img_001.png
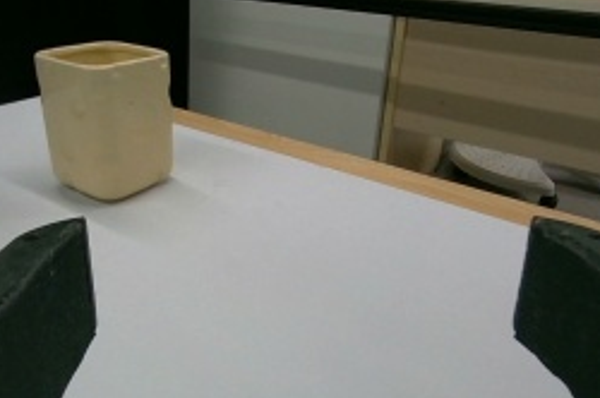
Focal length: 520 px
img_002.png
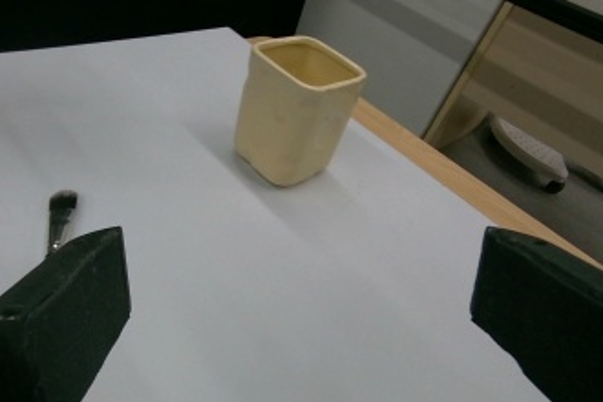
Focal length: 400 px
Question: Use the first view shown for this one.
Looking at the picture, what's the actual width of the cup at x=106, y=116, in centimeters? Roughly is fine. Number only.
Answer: 10

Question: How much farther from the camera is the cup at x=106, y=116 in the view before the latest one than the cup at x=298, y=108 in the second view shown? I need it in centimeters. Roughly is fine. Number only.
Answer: 6

